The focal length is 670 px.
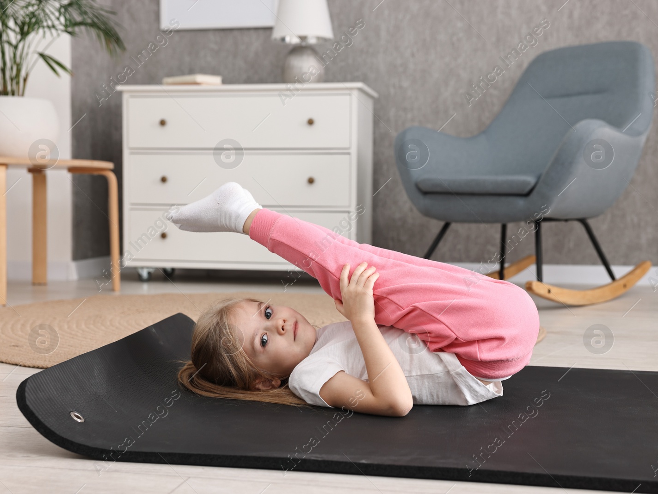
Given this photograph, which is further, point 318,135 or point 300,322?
point 318,135

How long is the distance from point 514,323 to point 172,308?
1434mm

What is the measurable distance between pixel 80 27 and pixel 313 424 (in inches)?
107

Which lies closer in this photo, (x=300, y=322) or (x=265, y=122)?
(x=300, y=322)

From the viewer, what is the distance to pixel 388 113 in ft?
10.6

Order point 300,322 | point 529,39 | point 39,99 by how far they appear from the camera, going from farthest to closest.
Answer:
point 529,39 > point 39,99 > point 300,322

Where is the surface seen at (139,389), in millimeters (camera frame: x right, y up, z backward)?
(-337, -253, -1193)

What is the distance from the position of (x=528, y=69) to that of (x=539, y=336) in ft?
4.98

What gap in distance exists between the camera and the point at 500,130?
114 inches

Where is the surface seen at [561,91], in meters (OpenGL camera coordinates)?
(0.97, 0.65, -2.82)

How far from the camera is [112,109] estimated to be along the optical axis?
3.45 metres

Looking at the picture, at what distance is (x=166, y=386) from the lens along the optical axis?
1.23 m

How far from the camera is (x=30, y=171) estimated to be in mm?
2958

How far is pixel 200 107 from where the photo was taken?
2902 millimetres

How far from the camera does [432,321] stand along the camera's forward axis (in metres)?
1.13

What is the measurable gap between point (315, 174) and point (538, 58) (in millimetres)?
1090

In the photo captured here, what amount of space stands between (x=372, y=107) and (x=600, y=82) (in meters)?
1.00

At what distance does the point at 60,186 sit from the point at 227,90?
95 cm

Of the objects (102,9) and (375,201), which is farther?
(375,201)

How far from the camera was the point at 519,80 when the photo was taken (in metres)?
2.95

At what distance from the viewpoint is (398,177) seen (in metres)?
3.28

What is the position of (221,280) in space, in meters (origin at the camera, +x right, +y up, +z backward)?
(-0.52, -0.16, -3.27)

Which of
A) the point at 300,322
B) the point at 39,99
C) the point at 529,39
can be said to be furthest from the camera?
the point at 529,39
